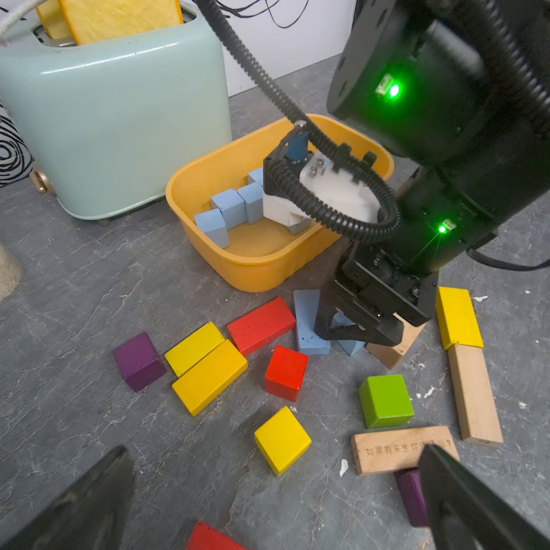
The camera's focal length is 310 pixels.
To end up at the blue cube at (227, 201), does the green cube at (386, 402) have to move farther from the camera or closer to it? farther
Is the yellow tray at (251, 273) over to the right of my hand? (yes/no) no
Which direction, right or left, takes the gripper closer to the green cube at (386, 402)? right
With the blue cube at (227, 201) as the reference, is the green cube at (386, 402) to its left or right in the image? right
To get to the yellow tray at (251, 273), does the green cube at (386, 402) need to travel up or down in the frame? up
